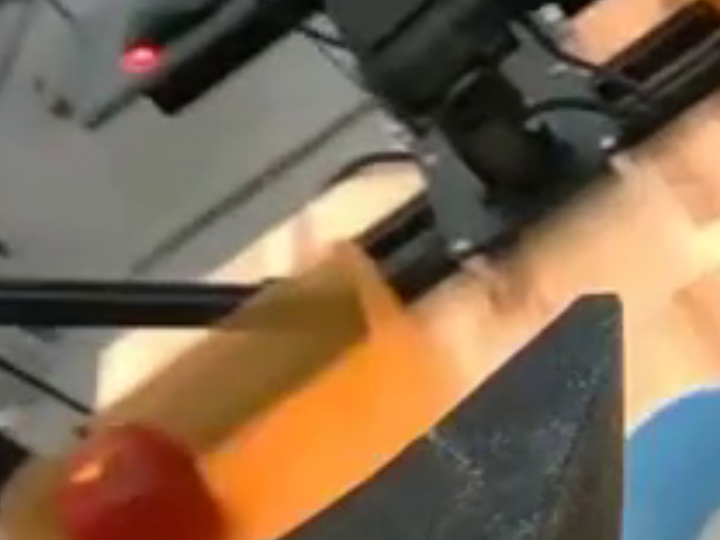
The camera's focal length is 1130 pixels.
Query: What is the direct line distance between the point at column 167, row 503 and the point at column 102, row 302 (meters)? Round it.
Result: approximately 0.12 m
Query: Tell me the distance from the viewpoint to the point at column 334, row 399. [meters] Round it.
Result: approximately 0.70 m
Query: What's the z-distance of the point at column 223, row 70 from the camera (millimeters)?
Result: approximately 1146 mm
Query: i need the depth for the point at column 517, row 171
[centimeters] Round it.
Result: approximately 68 cm
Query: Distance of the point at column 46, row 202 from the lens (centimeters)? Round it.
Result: approximately 379 cm
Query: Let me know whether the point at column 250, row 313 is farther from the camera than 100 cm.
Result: no
